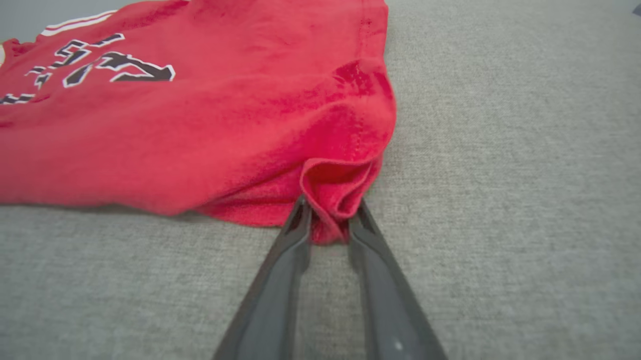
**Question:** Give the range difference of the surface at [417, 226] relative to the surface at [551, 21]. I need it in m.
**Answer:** -0.095 m

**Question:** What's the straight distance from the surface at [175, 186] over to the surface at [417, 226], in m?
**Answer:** 0.096 m

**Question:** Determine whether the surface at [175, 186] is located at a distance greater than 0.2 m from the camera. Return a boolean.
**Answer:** false

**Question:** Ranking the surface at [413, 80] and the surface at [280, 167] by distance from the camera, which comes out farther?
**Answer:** the surface at [413, 80]

